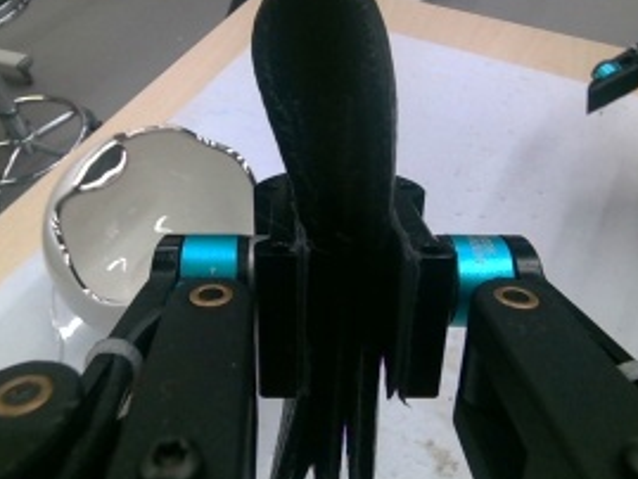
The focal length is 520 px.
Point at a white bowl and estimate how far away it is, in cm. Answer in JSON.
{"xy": [143, 212], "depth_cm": 35.3}
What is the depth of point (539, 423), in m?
0.054
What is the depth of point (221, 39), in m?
0.623
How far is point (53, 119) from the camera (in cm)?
134.2
